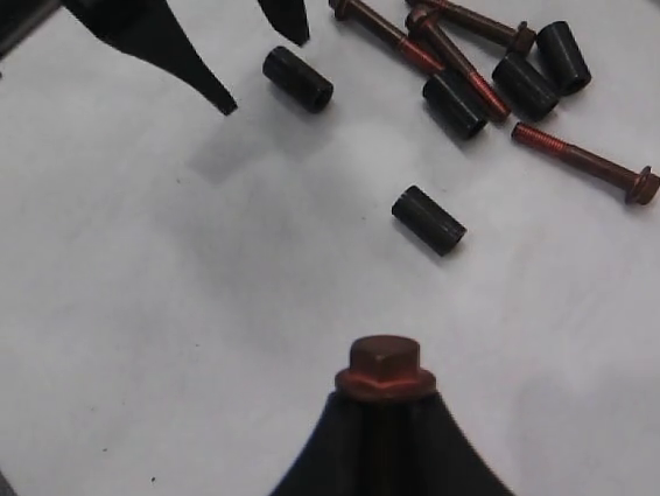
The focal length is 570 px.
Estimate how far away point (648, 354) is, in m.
0.266
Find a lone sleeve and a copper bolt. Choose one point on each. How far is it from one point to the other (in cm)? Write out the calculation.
Lone sleeve: at (297, 78), depth ≈ 28.5 cm
Copper bolt: at (385, 371), depth ≈ 10.4 cm
Offset in the image plane ≈ 11.6 cm
Depth offset = 28.5 - 10.4 = 18.1 cm
Total distance = √(offset in the image plane² + depth offset²) = √(11.6² + 18.1²) = 21.5 cm
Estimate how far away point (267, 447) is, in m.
0.252
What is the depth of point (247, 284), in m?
0.272
